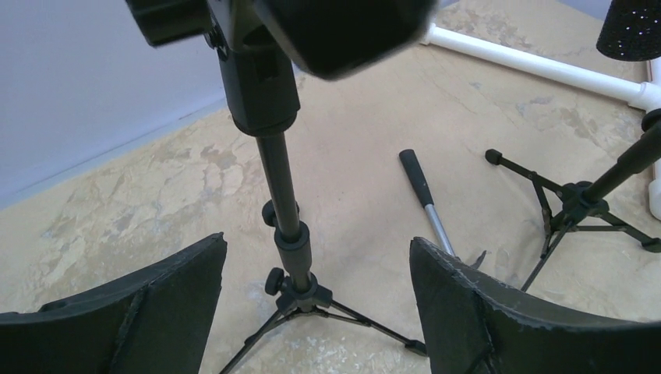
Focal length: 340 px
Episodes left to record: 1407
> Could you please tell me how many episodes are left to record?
1407 episodes
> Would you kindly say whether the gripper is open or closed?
The gripper is open.
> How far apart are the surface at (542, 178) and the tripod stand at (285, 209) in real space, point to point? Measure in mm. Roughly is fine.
Roughly 311 millimetres.
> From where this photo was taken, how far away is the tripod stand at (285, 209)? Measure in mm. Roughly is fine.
152 millimetres from the camera.
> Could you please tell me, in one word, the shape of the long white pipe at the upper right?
Cylindrical
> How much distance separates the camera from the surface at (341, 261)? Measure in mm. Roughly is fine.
337 millimetres, roughly.
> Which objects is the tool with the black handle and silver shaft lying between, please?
Between the two black tripods
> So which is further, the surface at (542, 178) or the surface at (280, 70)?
That would be the surface at (542, 178).
